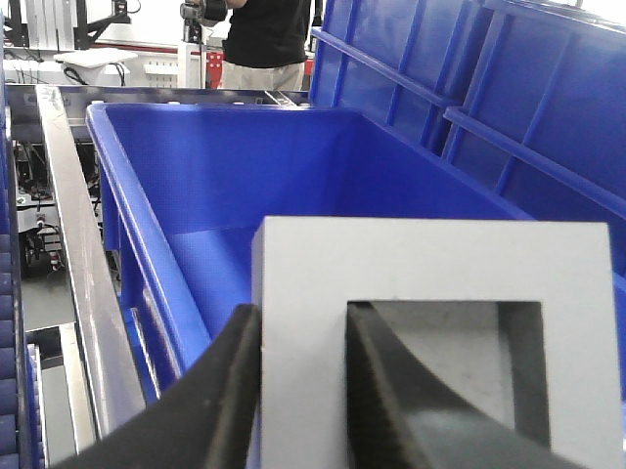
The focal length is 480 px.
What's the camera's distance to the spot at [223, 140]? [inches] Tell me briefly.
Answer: Roughly 22.3 inches.
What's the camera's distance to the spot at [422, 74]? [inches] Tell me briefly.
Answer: Roughly 31.2 inches.
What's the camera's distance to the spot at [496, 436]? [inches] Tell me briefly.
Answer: Roughly 2.5 inches.
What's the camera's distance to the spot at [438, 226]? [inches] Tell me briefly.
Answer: Roughly 4.4 inches.
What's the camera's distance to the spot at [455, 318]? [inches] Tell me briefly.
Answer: Roughly 4.6 inches.
